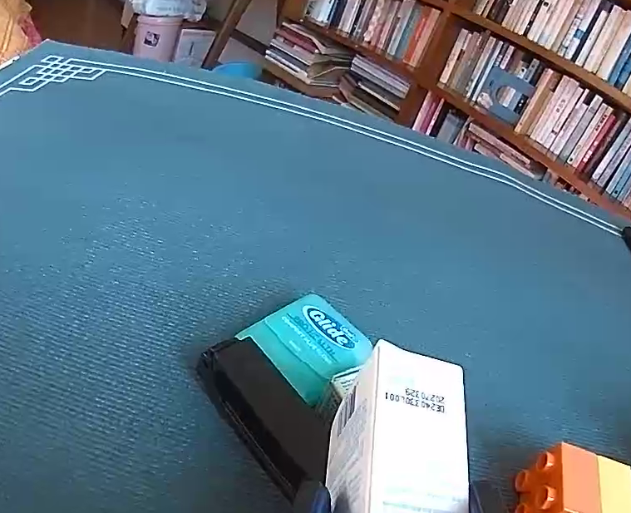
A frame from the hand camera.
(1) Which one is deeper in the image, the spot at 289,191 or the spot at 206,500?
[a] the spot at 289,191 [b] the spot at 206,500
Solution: a
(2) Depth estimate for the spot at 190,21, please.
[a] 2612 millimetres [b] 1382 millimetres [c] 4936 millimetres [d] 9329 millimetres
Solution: a
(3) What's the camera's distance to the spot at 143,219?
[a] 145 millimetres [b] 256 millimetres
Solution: b
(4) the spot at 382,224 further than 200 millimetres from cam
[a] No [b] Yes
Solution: b
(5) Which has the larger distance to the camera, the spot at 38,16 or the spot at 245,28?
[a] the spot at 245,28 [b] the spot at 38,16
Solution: b
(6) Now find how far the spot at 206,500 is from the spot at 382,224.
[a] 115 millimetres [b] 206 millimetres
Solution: b
